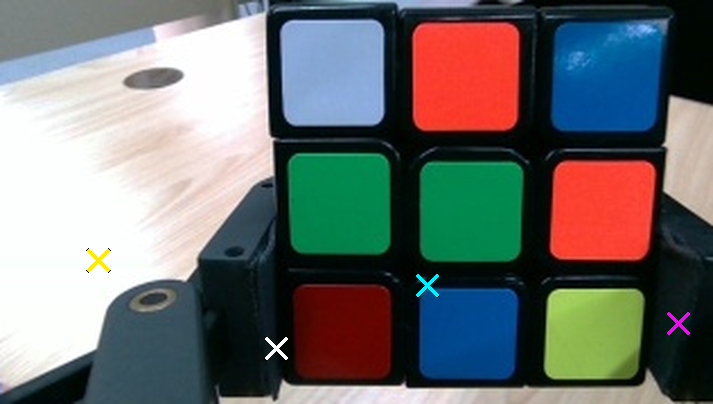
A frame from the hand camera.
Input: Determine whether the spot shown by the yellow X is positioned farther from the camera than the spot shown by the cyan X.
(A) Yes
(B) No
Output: (A) Yes
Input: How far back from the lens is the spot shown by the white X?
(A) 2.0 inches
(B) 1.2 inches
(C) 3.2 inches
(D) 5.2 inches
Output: (C) 3.2 inches
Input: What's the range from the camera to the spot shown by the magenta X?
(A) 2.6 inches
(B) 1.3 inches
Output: (A) 2.6 inches
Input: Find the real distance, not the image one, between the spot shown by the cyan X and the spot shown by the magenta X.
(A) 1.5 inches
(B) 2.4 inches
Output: (A) 1.5 inches
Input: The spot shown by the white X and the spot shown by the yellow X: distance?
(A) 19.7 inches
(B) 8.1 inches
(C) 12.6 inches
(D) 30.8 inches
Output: (B) 8.1 inches
